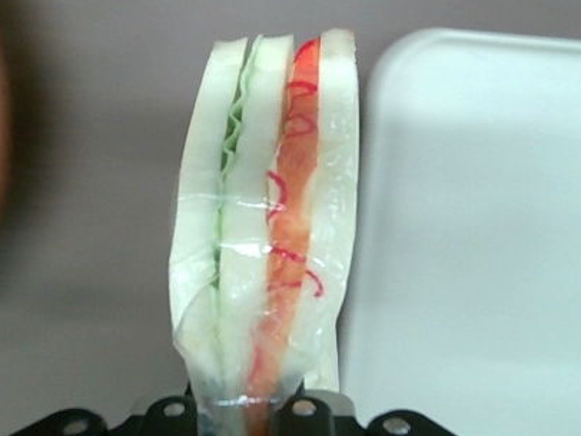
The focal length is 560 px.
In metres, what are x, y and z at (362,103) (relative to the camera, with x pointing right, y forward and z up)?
(0.038, 0.288, 0.060)

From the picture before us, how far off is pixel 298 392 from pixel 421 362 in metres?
0.226

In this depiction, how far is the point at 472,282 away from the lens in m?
0.318

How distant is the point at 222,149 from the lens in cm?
15.3

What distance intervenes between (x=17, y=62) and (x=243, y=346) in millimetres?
225

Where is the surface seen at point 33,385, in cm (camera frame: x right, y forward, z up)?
(-15.8, 34.7, -10.2)

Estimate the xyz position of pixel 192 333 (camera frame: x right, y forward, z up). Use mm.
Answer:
(-24, 135, -28)

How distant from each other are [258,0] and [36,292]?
0.207m

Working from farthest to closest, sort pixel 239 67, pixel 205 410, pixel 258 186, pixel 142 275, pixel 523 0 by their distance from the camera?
pixel 142 275, pixel 523 0, pixel 239 67, pixel 258 186, pixel 205 410

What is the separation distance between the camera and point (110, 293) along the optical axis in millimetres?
325

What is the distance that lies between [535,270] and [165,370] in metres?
0.226

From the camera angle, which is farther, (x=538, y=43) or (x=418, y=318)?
(x=418, y=318)

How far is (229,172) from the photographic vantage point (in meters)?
0.149

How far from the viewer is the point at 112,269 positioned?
32.0cm

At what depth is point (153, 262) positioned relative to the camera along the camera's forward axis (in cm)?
31.8

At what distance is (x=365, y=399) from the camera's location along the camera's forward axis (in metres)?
0.345

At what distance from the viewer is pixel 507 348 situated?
1.089ft

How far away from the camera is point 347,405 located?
0.128m

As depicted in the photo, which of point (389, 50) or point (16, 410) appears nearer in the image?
point (389, 50)

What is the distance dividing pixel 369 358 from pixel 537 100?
17.4 cm

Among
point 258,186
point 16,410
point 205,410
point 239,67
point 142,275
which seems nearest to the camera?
point 205,410

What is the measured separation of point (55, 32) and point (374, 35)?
0.161 m
